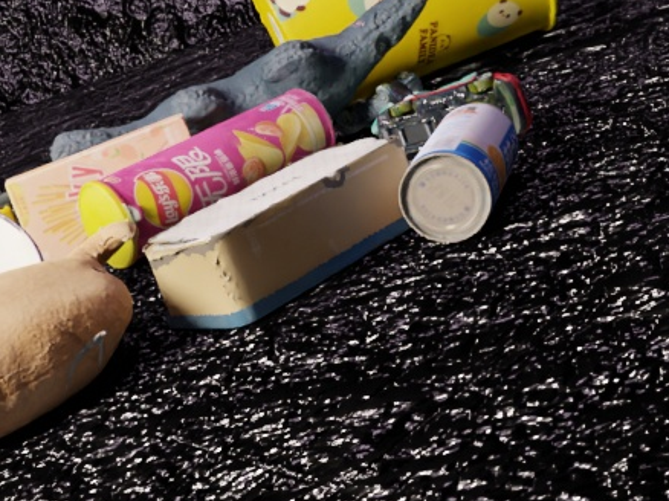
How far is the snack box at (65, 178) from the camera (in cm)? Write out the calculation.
Opposite edges: (11, 206), (190, 137)
Actual span across the view ≈ 15.9 cm
Apparent span = √((190 − 11)² + (206 − 137)²) = 192 px
Focal length ≈ 1400 px
Depth = focal length × actual span ÷ apparent span = 1400 × 15.9 ÷ 192 = 115.9 cm
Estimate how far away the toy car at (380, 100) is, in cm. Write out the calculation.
Opposite edges: (337, 132), (419, 77)
Actual span across the view ≈ 8.8 cm
Apparent span = √((419 − 337)² + (132 − 77)²) = 99 px
Depth = focal length × actual span ÷ apparent span = 1400 × 8.8 ÷ 99 = 124.4 cm
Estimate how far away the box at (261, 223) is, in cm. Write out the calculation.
Opposite edges: (161, 297), (407, 167)
Actual span across the view ≈ 16.8 cm
Apparent span = √((407 − 161)² + (297 − 167)²) = 278 px
Depth = focal length × actual span ÷ apparent span = 1400 × 16.8 ÷ 278 = 84.6 cm
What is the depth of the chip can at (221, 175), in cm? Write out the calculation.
Opposite edges: (90, 235), (318, 98)
Actual span across the view ≈ 21.1 cm
Apparent span = √((318 − 90)² + (235 − 98)²) = 266 px
Depth = focal length × actual span ÷ apparent span = 1400 × 21.1 ÷ 266 = 111.1 cm
